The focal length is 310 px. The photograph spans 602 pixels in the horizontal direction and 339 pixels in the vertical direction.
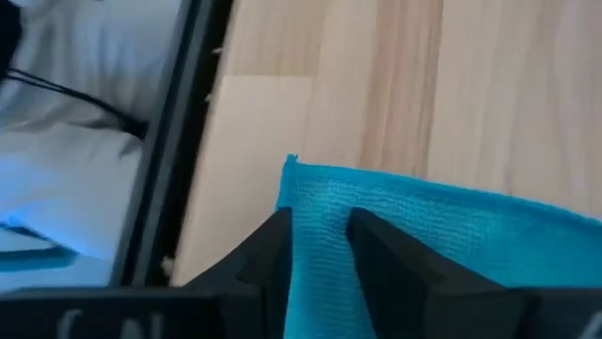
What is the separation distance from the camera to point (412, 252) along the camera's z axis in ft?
0.226

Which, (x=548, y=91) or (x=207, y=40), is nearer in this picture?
(x=548, y=91)

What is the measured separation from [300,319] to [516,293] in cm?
7.9

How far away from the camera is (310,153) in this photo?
0.366ft

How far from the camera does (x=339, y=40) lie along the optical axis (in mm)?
117

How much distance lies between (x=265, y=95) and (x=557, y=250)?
109mm

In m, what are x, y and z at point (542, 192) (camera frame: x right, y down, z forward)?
(0.070, 0.006, 0.088)

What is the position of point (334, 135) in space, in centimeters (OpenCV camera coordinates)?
(1.2, -1.3, 11.0)

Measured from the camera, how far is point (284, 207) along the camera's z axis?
0.325 feet

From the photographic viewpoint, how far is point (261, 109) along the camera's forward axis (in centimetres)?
12.2

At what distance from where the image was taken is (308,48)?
12.0 centimetres

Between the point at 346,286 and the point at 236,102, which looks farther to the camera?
the point at 236,102

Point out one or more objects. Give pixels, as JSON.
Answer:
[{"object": "teal blue towel", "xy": [442, 246]}]

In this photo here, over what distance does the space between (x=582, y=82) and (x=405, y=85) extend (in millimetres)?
50

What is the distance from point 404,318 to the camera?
2.55 inches

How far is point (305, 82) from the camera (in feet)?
0.387

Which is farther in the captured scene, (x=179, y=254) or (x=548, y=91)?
(x=179, y=254)

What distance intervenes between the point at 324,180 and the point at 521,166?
6.0 cm
